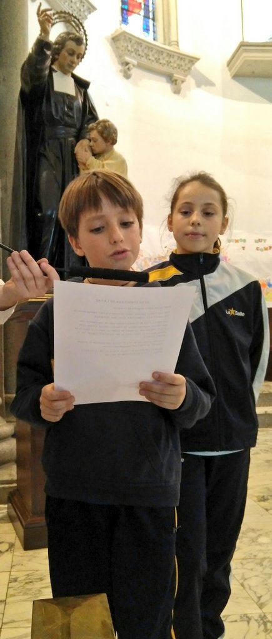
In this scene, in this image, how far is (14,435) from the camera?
2629 mm

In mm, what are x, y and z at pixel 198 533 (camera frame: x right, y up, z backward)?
(129, -441, -1005)

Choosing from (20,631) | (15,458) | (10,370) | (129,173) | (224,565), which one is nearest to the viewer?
(224,565)

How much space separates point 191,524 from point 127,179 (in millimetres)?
701

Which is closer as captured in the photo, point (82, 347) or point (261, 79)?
point (82, 347)

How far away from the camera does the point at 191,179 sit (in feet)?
4.03

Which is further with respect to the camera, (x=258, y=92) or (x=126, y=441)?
(x=258, y=92)

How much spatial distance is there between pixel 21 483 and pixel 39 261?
1.43 m

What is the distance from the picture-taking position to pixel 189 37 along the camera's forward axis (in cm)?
556

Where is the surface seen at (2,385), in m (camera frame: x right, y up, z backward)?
(-0.70, -0.35, -2.56)

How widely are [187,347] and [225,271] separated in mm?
395

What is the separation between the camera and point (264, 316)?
3.94ft

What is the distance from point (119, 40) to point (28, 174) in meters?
2.95

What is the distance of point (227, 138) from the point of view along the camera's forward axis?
18.2 ft

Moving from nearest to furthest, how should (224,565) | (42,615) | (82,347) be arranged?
(42,615)
(82,347)
(224,565)

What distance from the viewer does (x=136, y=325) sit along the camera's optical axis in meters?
0.68

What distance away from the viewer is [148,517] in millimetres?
787

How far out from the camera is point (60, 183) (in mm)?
2836

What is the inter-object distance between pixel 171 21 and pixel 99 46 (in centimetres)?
112

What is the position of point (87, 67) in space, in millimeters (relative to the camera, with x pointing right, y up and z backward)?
(-472, 2444, -4730)

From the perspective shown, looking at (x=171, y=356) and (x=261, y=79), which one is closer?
(x=171, y=356)

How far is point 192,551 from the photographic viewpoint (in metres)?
0.99

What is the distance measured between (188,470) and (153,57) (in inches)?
203
